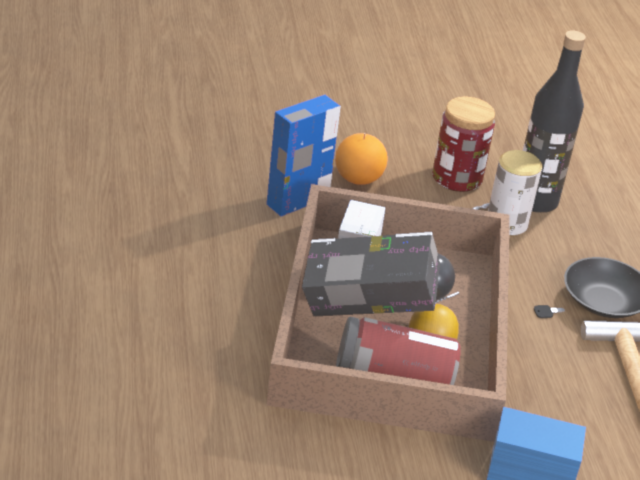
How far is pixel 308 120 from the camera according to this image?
1.980 m

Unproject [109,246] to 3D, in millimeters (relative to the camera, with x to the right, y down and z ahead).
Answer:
(-309, 10, 1966)

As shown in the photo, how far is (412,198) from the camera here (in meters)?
2.136

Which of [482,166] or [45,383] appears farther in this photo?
[482,166]

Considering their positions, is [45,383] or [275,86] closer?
[45,383]

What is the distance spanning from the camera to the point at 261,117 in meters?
2.279

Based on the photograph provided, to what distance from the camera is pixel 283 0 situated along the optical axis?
2617 millimetres

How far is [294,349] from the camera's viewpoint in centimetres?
182.5

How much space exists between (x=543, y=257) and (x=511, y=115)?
0.401 meters

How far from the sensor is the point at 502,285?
1.864 metres

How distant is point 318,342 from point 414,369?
174 millimetres

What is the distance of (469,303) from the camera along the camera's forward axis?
6.362 ft

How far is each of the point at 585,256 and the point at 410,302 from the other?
414 millimetres

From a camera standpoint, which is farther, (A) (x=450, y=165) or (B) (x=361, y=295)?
(A) (x=450, y=165)

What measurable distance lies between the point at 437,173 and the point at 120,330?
0.616 meters

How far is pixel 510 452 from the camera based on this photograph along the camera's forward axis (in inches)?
64.24

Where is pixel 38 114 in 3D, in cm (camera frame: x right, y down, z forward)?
(-46.7, -20.8, 222.0)

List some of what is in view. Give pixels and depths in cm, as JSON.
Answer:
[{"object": "box", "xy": [372, 275], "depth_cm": 176.3}, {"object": "jar", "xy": [398, 351], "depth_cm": 172.1}]
